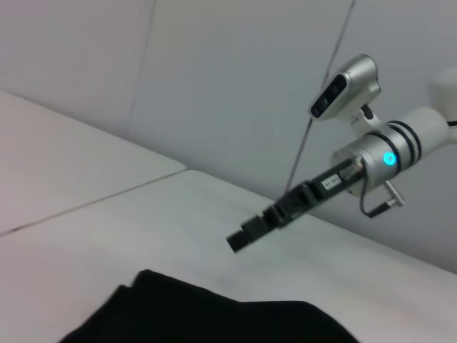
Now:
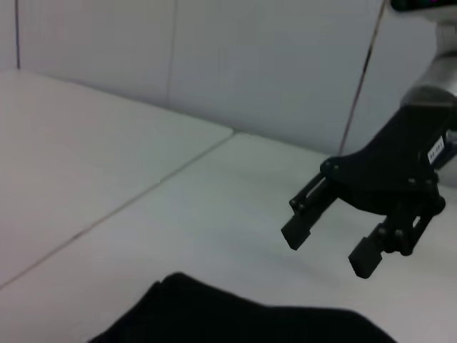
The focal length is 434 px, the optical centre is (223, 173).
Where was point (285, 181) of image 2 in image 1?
[227, 213]
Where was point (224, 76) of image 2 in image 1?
[184, 115]
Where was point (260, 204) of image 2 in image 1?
[199, 228]
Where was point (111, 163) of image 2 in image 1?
[60, 175]
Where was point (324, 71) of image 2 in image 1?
[274, 122]
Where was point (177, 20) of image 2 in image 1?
[146, 59]
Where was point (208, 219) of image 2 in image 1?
[146, 233]
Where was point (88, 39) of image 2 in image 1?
[59, 65]
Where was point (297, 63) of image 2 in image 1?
[251, 111]
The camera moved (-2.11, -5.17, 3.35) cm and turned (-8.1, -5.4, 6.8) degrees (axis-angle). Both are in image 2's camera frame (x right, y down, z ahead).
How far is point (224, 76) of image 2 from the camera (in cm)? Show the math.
Same point in image 1: (184, 115)
Lens distortion: small
Without the rotation = (184, 115) rotated by (8.1, 5.4, -6.8) degrees = (214, 54)
Parallax in y = 54 - 76 = -22 px
Pixels from centre = 54 - 173 = -119 px
Depth = (focal length × move down - pixels from centre × move ahead) / parallax = (434 × (-5.17) - (-119) × 3.35) / (-22) = (-2243.78 - (-398.65)) / (-22) = -1845.13 / (-22) = 83.9 cm
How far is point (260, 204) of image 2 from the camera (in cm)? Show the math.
Same point in image 1: (199, 228)
Lens distortion: small
Without the rotation = (199, 228) rotated by (8.1, 5.4, -6.8) degrees = (243, 166)
Parallax in y = 166 - 204 = -38 px
Pixels from centre = 166 - 173 = -7 px
Depth = (focal length × move down - pixels from centre × move ahead) / parallax = (434 × (-5.17) - (-7) × 3.35) / (-38) = (-2243.78 - (-23.45)) / (-38) = -2220.33 / (-38) = 58.4 cm
